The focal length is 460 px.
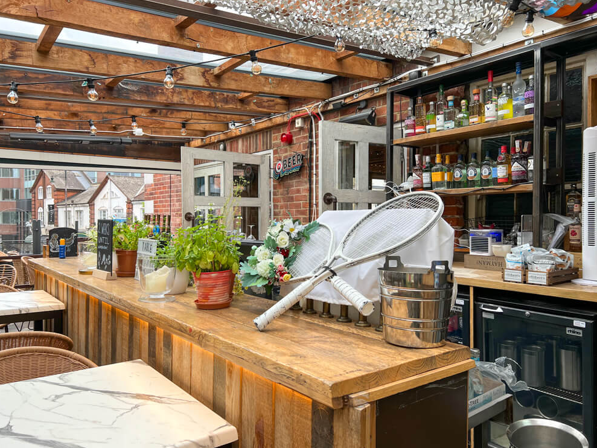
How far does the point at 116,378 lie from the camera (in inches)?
47.8

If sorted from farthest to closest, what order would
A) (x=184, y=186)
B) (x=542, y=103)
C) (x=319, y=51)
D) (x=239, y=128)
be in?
(x=239, y=128), (x=184, y=186), (x=319, y=51), (x=542, y=103)

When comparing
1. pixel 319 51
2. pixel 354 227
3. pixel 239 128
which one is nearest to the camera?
pixel 354 227

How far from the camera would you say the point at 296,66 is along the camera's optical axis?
10.6ft

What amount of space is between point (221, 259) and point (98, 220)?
1016mm

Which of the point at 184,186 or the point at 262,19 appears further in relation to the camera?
the point at 184,186

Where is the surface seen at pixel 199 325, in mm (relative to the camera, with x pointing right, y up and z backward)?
(-247, -252, -1137)

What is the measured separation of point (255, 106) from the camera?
450 cm

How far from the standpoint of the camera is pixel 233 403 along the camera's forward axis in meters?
1.11

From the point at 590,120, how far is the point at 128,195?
28.4ft

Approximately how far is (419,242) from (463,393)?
1.14 ft

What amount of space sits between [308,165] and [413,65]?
137cm

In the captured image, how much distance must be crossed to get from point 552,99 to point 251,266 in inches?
89.2

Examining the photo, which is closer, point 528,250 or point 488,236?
point 528,250

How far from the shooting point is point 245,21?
2580 millimetres

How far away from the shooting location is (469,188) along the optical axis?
8.99ft

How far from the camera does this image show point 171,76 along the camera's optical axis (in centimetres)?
300

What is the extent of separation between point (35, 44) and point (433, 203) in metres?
3.04

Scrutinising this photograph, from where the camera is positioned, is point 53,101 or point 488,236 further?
point 53,101

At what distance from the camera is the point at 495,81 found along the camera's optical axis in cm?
293

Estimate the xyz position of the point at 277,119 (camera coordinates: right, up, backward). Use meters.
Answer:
(-0.21, 1.08, -4.72)

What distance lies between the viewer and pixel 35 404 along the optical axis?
1043 millimetres

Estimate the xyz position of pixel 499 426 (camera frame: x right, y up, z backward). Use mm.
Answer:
(966, -973, -2203)
